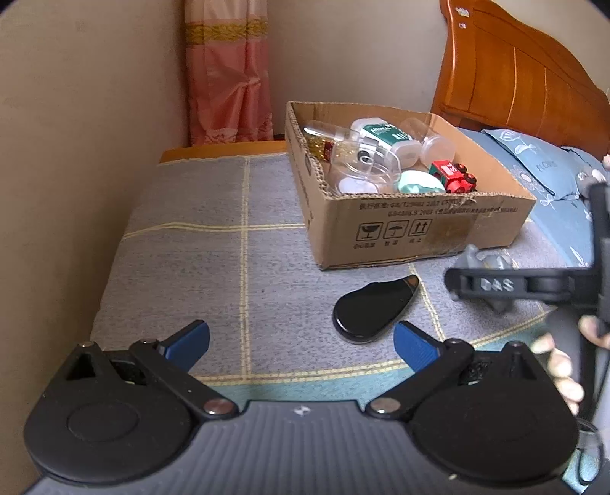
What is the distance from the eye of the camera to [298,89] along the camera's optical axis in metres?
0.950

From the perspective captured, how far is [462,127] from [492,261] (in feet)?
3.273

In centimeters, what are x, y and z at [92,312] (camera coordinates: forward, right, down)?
(26.8, -25.0, 6.7)

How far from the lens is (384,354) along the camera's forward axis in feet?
0.635

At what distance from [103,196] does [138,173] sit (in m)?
0.133

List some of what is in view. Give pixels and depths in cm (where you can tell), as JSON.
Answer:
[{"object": "wooden headboard", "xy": [526, 72]}, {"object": "pink curtain", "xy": [228, 72], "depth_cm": 60.9}, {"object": "mat", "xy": [213, 259], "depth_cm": 24.2}, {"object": "cardboard box", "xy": [419, 225], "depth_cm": 22.2}]

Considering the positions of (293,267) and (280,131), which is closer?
(293,267)

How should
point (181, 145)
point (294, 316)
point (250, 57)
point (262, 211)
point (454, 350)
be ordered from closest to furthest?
point (454, 350)
point (294, 316)
point (262, 211)
point (250, 57)
point (181, 145)

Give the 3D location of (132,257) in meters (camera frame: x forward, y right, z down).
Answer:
(0.231, -0.157, 0.001)

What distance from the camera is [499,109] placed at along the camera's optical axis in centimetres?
85.7

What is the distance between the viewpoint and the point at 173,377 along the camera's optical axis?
71 mm

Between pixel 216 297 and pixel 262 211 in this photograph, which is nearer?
pixel 216 297

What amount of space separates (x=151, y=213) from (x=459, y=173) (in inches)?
14.18

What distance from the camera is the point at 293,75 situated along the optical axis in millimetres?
905

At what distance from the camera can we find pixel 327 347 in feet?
0.644

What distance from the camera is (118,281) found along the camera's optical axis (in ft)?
0.695

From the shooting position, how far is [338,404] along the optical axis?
61mm

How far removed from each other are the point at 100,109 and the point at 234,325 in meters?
0.335
